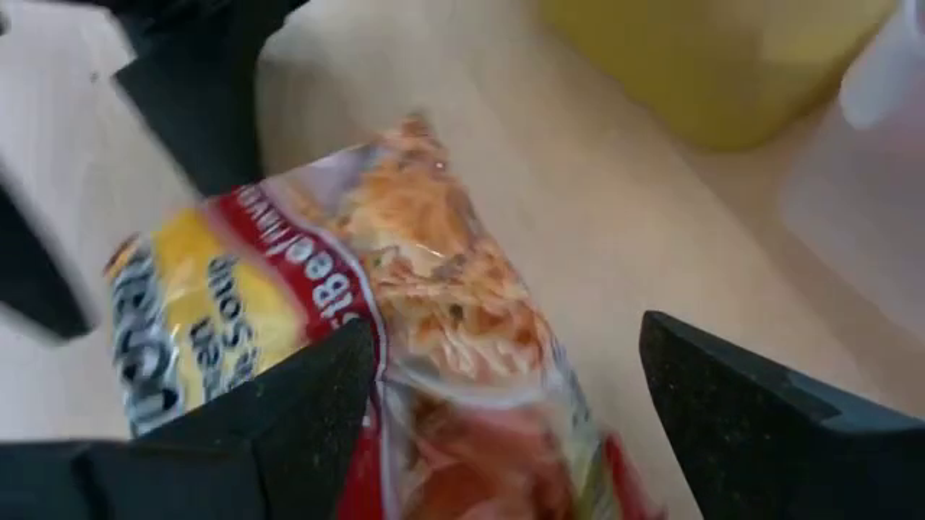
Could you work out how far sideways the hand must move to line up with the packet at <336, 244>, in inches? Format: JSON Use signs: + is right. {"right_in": -1.7}
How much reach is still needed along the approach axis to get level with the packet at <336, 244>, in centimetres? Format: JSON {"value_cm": 1.6}
